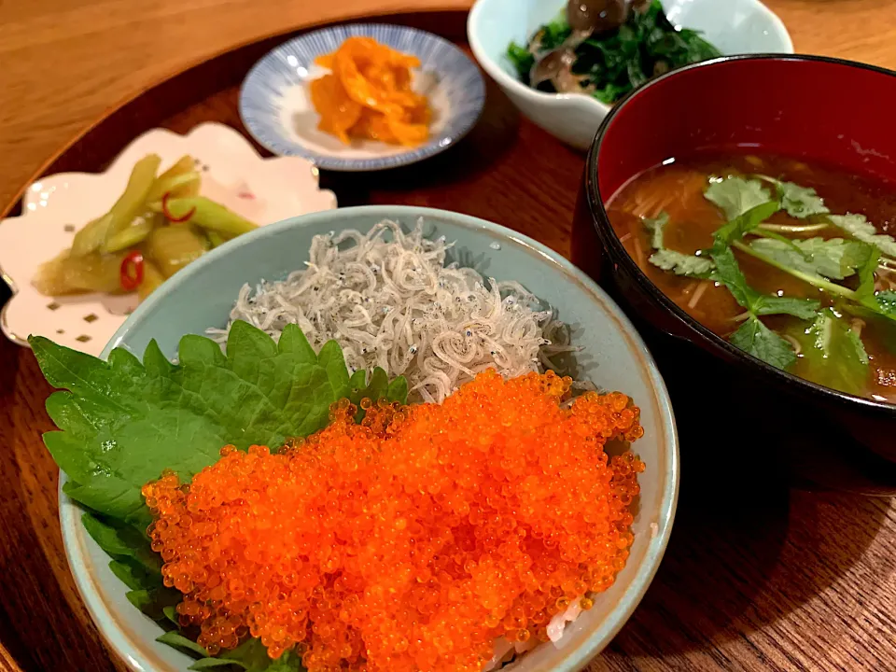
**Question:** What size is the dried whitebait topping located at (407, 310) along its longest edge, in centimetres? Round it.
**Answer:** around 9 cm

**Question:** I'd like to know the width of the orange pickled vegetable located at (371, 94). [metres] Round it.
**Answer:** About 0.05 m across.

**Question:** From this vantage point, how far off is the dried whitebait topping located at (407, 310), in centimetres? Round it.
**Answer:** Close to 26 cm.

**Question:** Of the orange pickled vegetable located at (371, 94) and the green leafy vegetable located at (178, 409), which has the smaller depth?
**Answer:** The green leafy vegetable is closer.

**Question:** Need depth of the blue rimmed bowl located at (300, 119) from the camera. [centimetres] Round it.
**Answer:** Roughly 37 cm from the viewpoint.

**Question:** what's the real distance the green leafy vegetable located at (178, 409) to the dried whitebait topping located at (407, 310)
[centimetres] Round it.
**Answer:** Around 6 cm.

